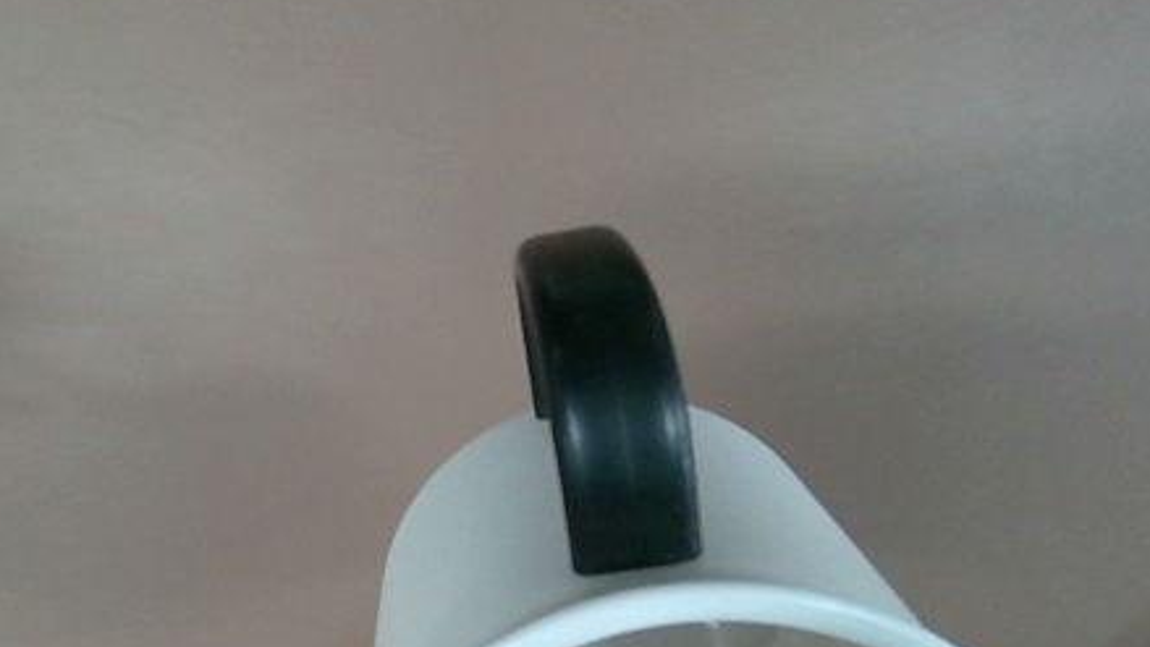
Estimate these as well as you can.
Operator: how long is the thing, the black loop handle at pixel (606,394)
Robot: 4.5cm.
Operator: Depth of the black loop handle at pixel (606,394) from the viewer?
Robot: 11.9cm.
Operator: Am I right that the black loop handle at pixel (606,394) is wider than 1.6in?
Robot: No.
